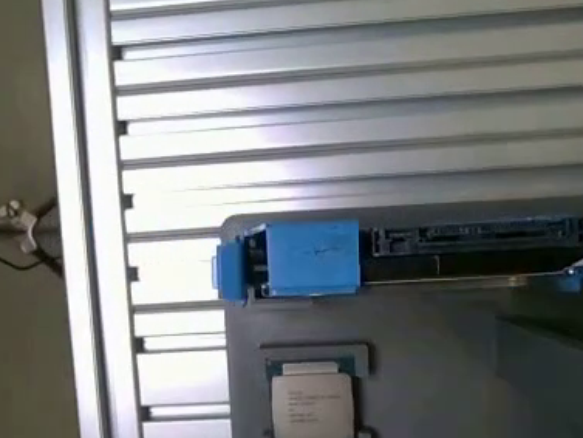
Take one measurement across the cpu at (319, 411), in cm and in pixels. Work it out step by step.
Actual span ≈ 4.2 cm
Endpoints: (271, 411), (353, 411)
Span in the image = 353 - 271 = 82 px
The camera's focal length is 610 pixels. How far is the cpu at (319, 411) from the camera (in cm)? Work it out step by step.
Distance = focal length × actual span / span in the image = 610 × 4.2 / 82 = 31.2 cm
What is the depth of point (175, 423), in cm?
34.4
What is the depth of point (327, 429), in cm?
31.7
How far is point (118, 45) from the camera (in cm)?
33.0
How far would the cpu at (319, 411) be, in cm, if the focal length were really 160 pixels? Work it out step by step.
Distance = focal length × actual span / span in the image = 160 × 4.2 / 82 = 8.2 cm
